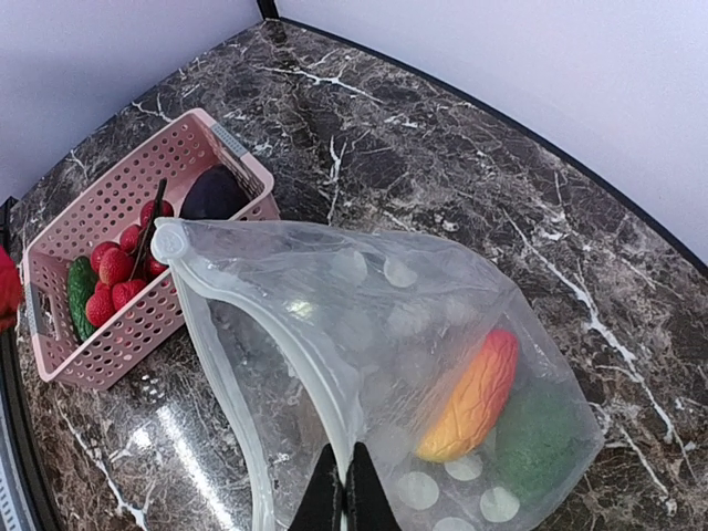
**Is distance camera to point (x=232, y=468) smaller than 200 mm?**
no

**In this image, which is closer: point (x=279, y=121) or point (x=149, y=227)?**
point (x=149, y=227)

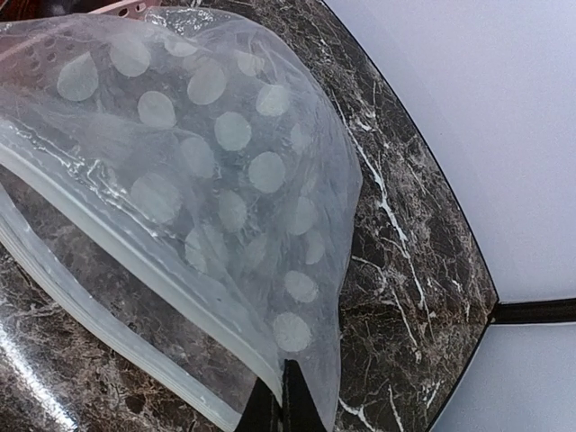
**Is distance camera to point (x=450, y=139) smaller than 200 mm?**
no

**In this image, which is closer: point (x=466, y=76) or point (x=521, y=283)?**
point (x=466, y=76)

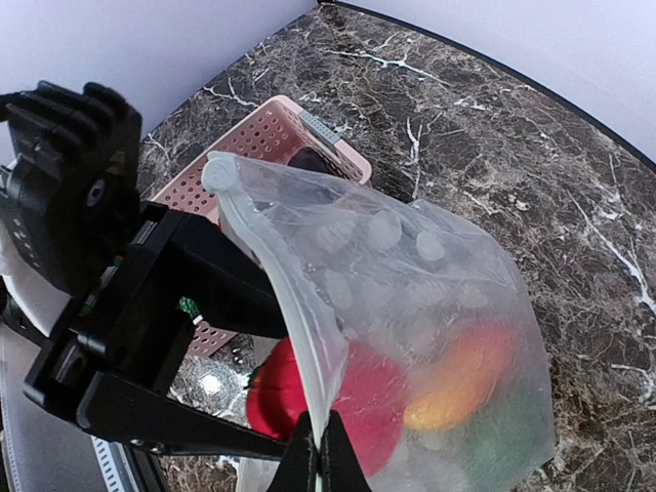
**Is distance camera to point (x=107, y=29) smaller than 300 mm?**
no

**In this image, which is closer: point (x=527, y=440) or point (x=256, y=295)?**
point (x=256, y=295)

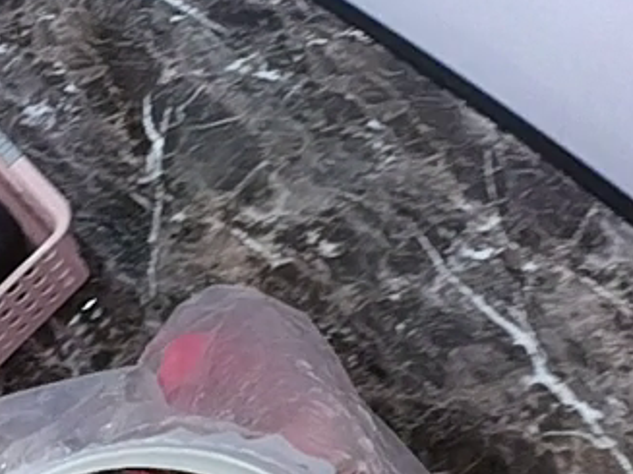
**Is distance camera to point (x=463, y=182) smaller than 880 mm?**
yes

